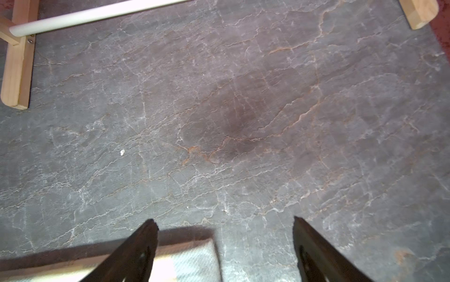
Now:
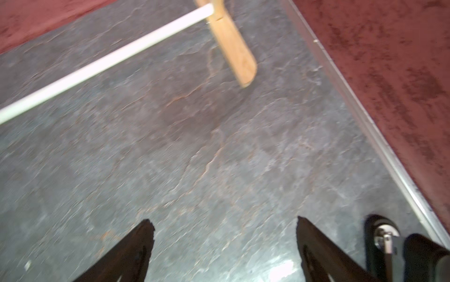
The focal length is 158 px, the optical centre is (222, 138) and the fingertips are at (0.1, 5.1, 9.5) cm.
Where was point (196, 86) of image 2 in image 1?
[303, 42]
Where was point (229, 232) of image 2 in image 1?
[310, 184]
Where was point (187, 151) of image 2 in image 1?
[282, 98]
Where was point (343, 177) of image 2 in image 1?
[448, 170]
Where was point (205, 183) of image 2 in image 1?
[295, 132]
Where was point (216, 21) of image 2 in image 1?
out of view
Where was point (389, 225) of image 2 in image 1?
out of view
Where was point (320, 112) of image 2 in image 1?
[434, 98]
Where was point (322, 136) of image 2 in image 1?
[431, 122]
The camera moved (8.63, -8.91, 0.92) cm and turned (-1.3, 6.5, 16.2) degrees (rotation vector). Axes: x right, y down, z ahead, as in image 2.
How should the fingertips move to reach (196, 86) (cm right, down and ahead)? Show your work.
In image 1: (303, 42)
Lens distortion: small
Corrected for the turn = (303, 42) rotated by (1.3, -6.5, -16.2) degrees = (254, 25)
Disparity in y = 25 − 86 = -61 px
Pixels from centre = 25 − 138 = -113 px
Depth = (focal length × move down − pixels from centre × move ahead) / disparity = (158 × (-8.91) − (-113) × 0.92) / (-61) = (-1407.78 − (-103.96)) / (-61) = -1303.82 / (-61) = 21.4 cm
Right of the camera ≈ -3.5 cm
Down from the camera ≈ -6.6 cm
Offset = (right, down, depth) − fingertips = (-3.5, -6.6, 21.4) − (0.1, 5.1, 9.5) = (-3.6, -11.7, 11.9) cm
Between the fingers? no
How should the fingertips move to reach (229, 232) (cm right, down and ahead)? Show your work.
In image 1: (310, 184)
Lens distortion: small
Corrected for the turn = (310, 184) rotated by (1.3, -6.5, -16.2) degrees = (296, 155)
Disparity in y = 155 − 232 = -77 px
Pixels from centre = 155 − 138 = 17 px
Depth = (focal length × move down − pixels from centre × move ahead) / disparity = (158 × (-8.91) − 17 × 0.92) / (-77) = (-1407.78 − 15.64) / (-77) = -1423.42 / (-77) = 18.5 cm
Right of the camera ≈ 0.8 cm
Down from the camera ≈ 10.2 cm
Offset = (right, down, depth) − fingertips = (0.8, 10.2, 18.5) − (0.1, 5.1, 9.5) = (0.7, 5.1, 9.0) cm
Between the fingers? no
